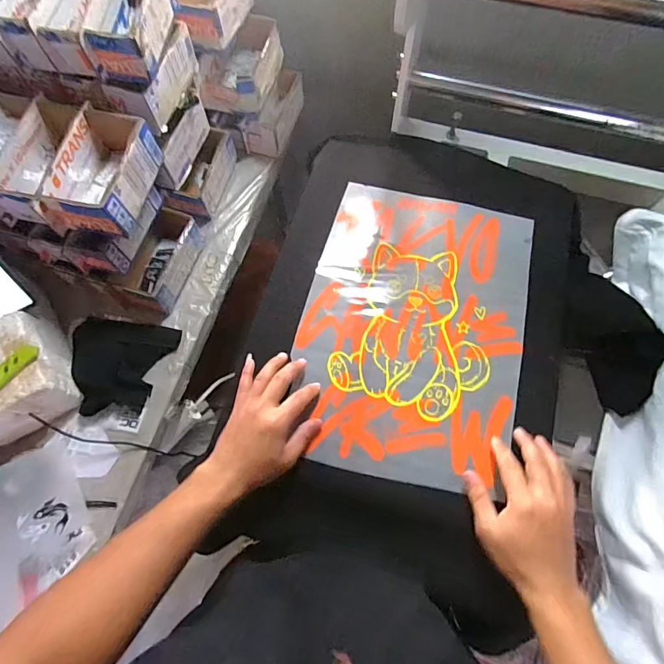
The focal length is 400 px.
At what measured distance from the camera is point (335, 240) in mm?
594

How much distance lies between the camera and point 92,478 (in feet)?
1.987

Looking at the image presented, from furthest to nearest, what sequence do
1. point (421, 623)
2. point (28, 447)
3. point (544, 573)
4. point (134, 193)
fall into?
point (28, 447) → point (134, 193) → point (544, 573) → point (421, 623)

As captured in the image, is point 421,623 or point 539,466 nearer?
point 421,623

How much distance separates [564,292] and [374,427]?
0.380 metres

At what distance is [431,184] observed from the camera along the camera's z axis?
645 mm

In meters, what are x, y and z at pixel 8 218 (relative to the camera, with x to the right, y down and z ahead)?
(-0.454, -0.160, 0.555)

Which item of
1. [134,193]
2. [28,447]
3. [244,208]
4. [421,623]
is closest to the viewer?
[421,623]

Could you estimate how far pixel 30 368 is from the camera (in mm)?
554

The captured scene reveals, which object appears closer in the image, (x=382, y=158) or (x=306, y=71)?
(x=382, y=158)

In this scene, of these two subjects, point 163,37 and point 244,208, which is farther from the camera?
point 244,208

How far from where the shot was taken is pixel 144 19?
1.642ft

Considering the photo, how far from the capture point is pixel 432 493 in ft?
1.603

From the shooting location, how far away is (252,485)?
1.459ft

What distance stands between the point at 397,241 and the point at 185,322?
381mm

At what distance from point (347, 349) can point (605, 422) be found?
0.398 meters

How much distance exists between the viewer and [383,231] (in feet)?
1.968

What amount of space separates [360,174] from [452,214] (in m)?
0.160

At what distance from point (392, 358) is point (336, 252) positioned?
0.176 m

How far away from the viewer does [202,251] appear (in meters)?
0.727

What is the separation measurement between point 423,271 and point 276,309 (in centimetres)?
21.6

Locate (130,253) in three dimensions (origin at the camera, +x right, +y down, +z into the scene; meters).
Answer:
(-0.311, -0.122, 0.616)

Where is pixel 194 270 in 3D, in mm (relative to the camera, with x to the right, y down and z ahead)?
(-247, -113, 722)
